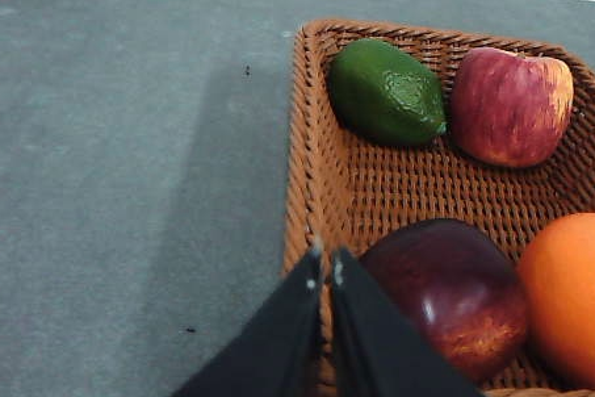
> Before I do anything, I need to know how wide the red-streaked apple at pixel (508,99) is.
about 6.9 cm
> Distance between the red-streaked apple at pixel (508,99) and the basket at pixel (357,189) please
about 10.0 cm
